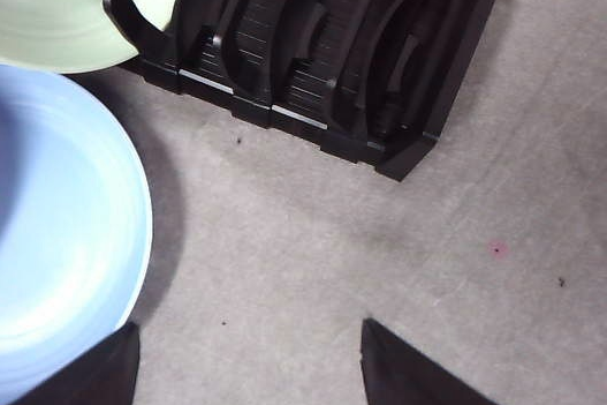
How far to the side of the end effector does the green plate at pixel (x=14, y=0) lie (centimeters)? Spell it out. twelve centimetres to the left
What's the sideways correction so the jaws line up with the blue plate at pixel (x=12, y=242) (centimeters)? Spell it out. fourteen centimetres to the left
Distance of the blue plate at pixel (x=12, y=242) from the lens (centimeters)? Spell it out. thirty-one centimetres
how far to strafe and how far to raise or lower to aim at the black rack at pixel (x=368, y=81)
Report lengths in centimeters. Spell it out. six centimetres to the right; four centimetres up
What advance is still needed to bring the fingertips level with the black rack at pixel (x=368, y=81) (centimeters)? Spell it out. nineteen centimetres
How far forward of the tool tip is the green plate at pixel (x=14, y=0), along the tool axis (centimeters)? Spell it out. nineteen centimetres
For alignment with the green plate at pixel (x=14, y=0), how much vertical motion in the tool frame does the gripper need (centimeters)? Spell it out. eight centimetres up
